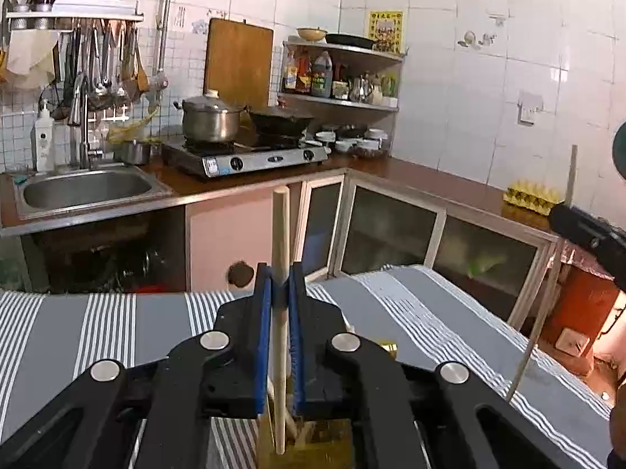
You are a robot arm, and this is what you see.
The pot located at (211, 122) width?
231mm.
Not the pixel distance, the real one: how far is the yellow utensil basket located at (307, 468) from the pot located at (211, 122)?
1246mm.
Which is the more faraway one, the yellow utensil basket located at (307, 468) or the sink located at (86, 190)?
The sink.
